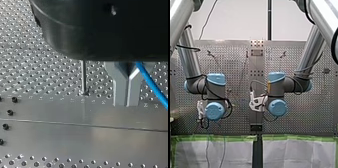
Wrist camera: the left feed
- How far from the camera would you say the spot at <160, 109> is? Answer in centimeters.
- I'd say 55.9 centimeters.
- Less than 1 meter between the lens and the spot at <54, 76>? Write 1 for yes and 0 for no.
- 1
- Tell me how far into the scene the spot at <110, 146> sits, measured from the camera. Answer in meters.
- Roughly 0.513 meters from the viewpoint.
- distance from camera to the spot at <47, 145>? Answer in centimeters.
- It's roughly 51.7 centimeters from the lens.
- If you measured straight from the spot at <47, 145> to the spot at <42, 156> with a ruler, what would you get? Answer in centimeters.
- About 2.1 centimeters.
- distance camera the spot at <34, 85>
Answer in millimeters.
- Depth: 607 millimeters.
